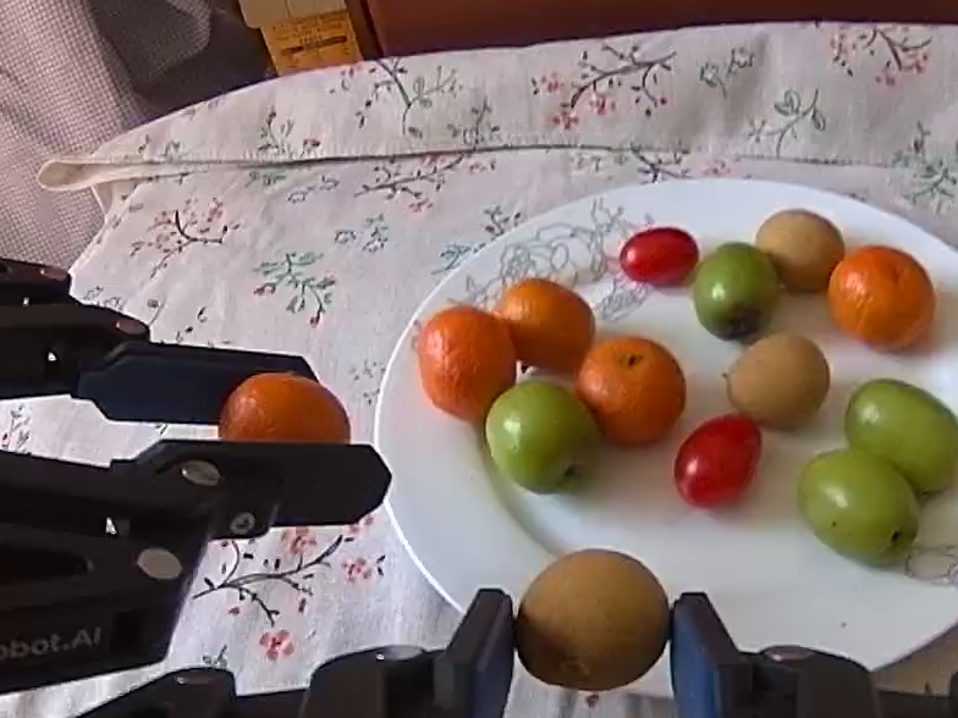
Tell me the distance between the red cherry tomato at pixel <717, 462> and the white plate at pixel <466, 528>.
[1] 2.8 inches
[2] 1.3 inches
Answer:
1
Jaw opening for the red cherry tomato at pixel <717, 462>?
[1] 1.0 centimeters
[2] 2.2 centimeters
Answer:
2
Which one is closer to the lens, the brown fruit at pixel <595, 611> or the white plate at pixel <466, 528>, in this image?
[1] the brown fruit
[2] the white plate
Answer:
1
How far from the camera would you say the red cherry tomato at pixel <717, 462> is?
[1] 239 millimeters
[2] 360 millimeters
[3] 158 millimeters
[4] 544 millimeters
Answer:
1
